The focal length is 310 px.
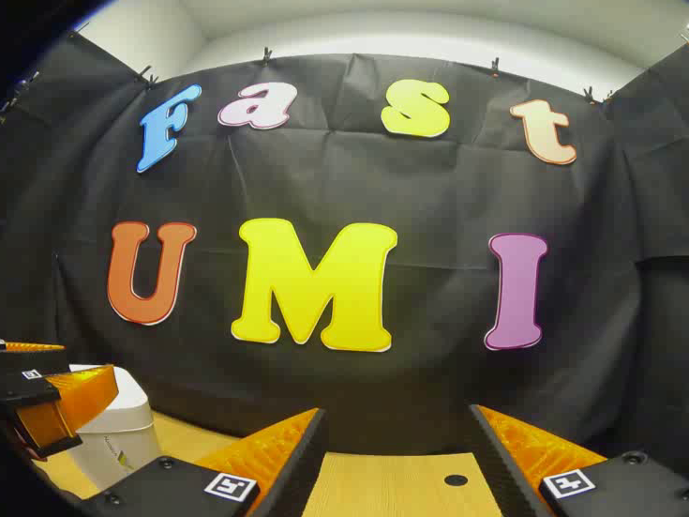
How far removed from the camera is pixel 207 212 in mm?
688

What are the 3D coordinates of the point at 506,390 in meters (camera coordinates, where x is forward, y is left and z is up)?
(0.559, -0.368, -0.350)

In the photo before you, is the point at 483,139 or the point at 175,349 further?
the point at 483,139

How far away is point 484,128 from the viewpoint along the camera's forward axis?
73.1 centimetres

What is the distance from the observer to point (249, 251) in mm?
661

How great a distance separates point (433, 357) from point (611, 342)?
0.500 metres

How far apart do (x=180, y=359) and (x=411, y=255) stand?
62.6 cm

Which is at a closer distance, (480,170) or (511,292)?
(511,292)

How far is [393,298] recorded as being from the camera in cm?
61.0

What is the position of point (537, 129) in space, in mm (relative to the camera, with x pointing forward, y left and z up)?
(718, -577, 484)

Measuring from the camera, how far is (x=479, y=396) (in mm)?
567

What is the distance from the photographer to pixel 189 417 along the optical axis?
0.630 meters

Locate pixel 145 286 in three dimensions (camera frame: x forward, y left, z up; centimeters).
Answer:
(67.1, 53.9, -7.0)

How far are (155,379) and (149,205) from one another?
535 millimetres

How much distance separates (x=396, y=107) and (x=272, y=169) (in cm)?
40.2

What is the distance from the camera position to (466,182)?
68.0 cm

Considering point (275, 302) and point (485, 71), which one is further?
point (485, 71)

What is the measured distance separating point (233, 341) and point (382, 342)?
0.338 meters

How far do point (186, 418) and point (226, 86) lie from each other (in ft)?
3.754

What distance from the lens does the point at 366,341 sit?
600mm

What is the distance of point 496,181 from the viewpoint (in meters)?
0.677
